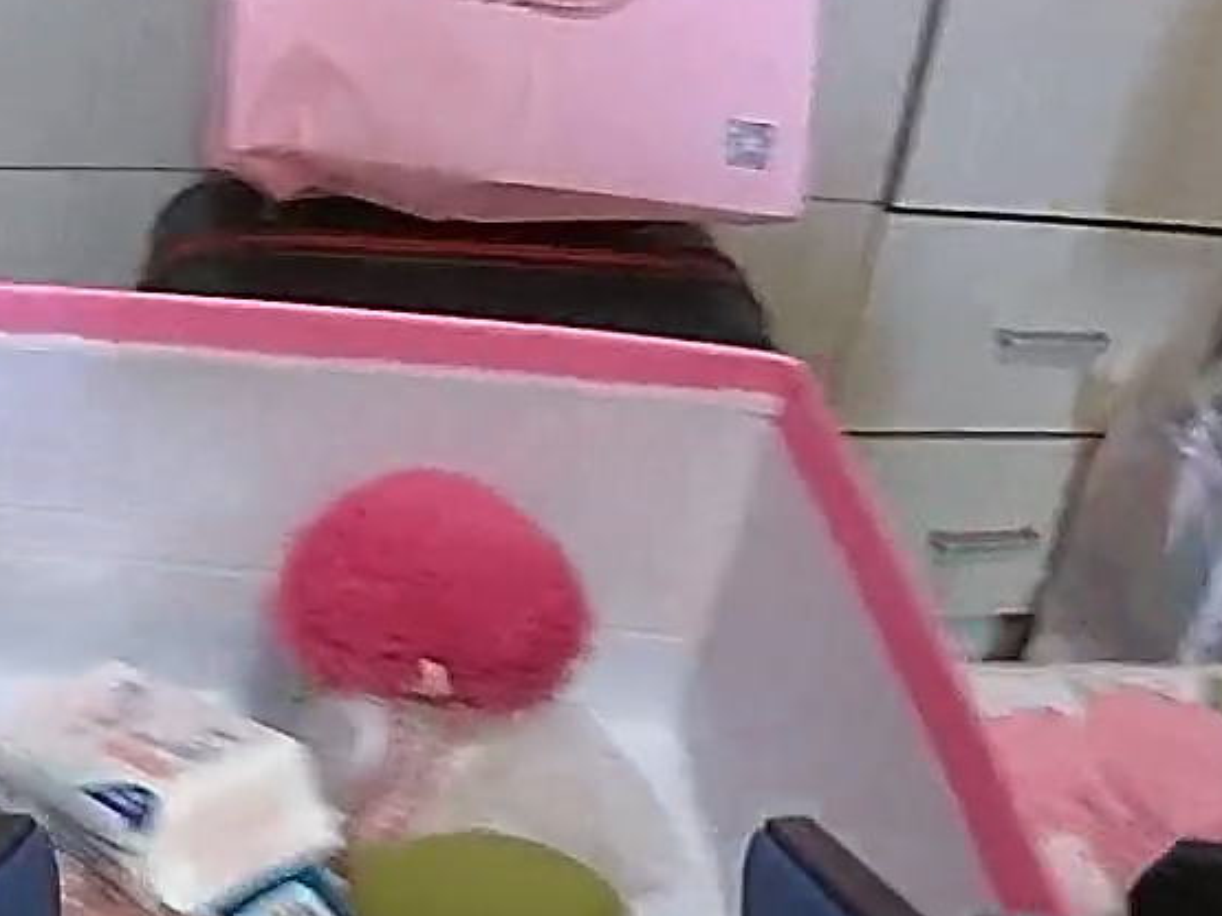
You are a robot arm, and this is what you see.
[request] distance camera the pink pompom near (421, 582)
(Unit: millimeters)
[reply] around 328 millimeters
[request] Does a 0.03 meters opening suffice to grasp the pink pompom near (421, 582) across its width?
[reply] nope
